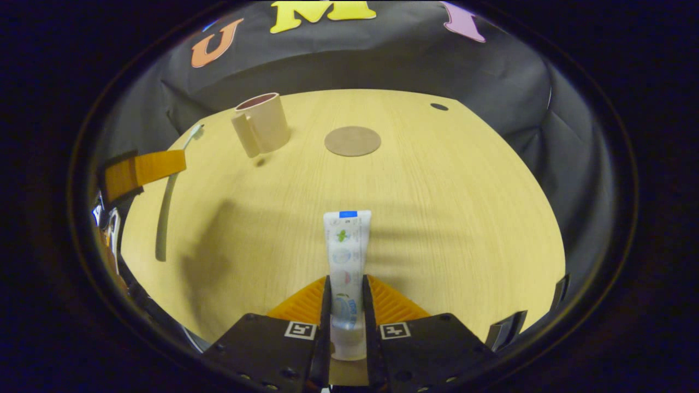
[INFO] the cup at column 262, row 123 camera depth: 0.21 metres
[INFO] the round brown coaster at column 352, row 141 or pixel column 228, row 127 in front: the round brown coaster at column 352, row 141
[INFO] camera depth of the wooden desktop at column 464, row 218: 0.18 metres
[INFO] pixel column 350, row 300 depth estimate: 0.12 metres
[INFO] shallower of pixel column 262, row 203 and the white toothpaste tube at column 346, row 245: the white toothpaste tube at column 346, row 245
